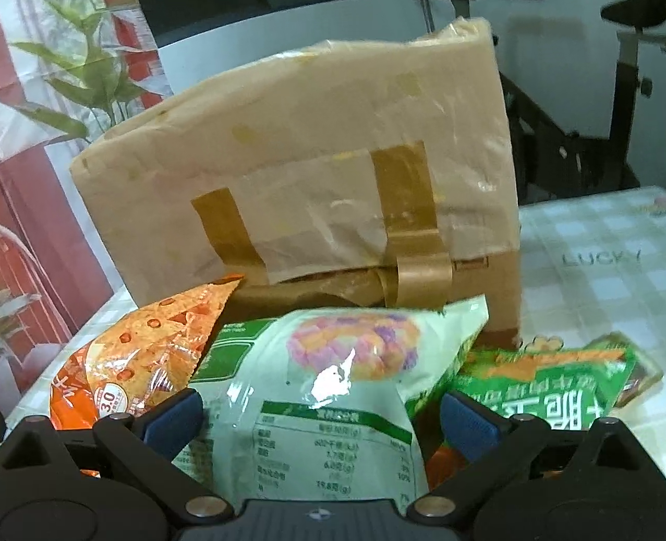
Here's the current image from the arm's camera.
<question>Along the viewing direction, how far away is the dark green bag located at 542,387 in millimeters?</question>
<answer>139 mm</answer>
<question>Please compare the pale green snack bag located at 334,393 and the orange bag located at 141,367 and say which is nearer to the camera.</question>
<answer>the pale green snack bag</answer>
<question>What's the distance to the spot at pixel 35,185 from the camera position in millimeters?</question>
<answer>498 mm</answer>
